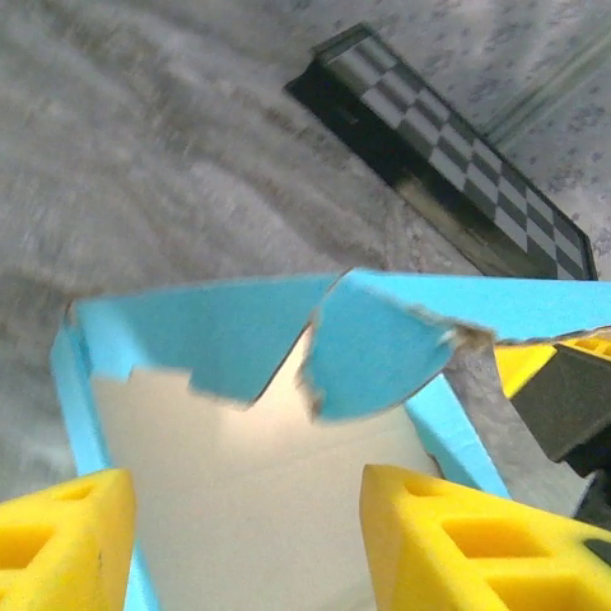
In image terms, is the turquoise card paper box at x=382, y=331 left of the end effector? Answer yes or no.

No

